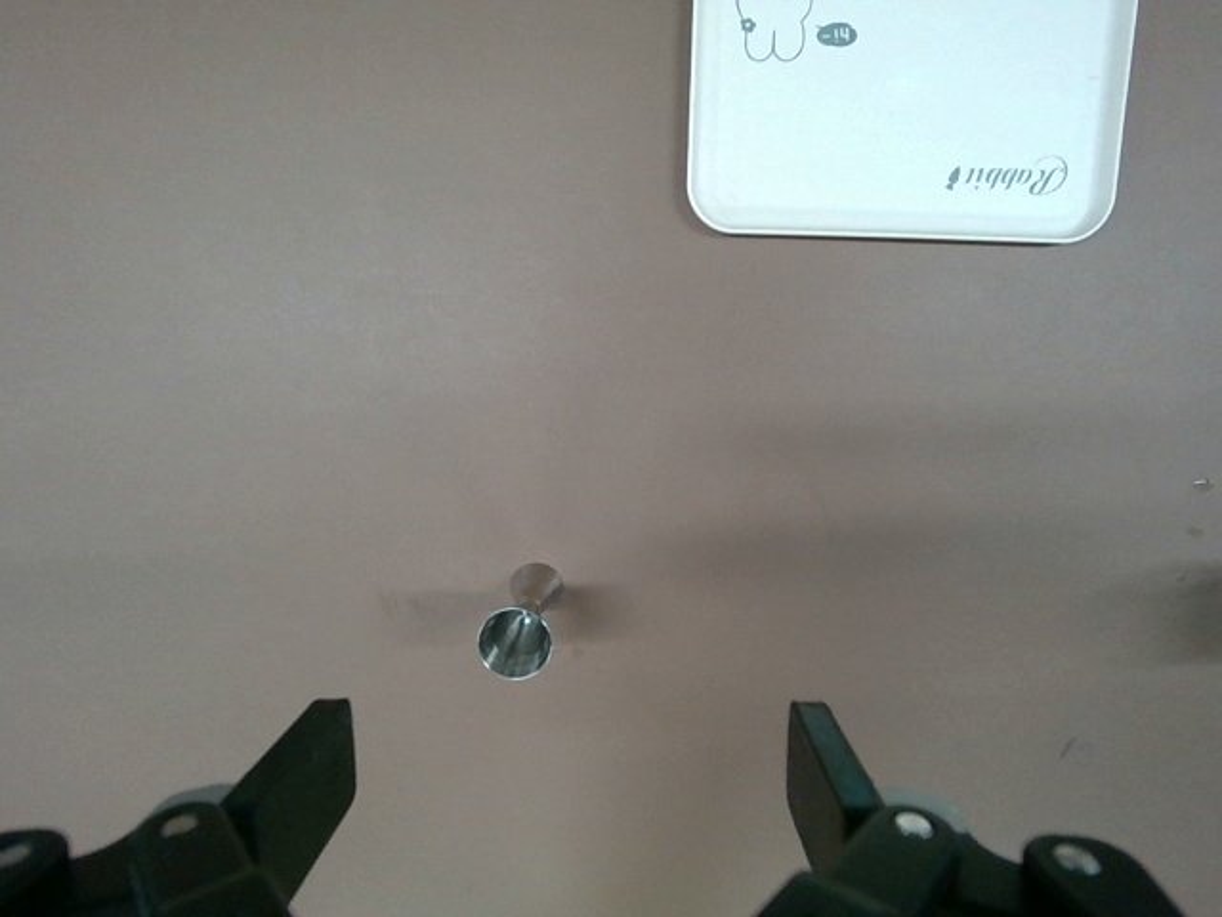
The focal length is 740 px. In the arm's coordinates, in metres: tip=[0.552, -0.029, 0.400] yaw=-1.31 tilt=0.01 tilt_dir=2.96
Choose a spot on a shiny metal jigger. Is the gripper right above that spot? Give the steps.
Shiny metal jigger: pixel (516, 639)
Going straight down, the gripper lands at: (606, 496)
Error right in the image ≈ -0.059 m
Error up in the image ≈ -0.081 m
Image right, in the arm's axes = (cos(yaw), sin(yaw)) = (cos(-1.31), sin(-1.31)) = (0.258, -0.966)
Image up, in the arm's axes = (-sin(yaw), cos(yaw)) = (0.966, 0.258)
Move = error right * image right + error up * image up = -0.059 * (0.258, -0.966) + (-0.081) * (0.966, 0.258) = (-0.093, 0.036) m
Target = tip + move = (0.552, -0.029) + (-0.093, 0.036) = (0.459, 0.007) m
Length of the move = sqrt((-0.093)^2 + 0.036^2) = 0.100 m
Lined up (within 0.02 m)? 0.100 >= 0.02, so no
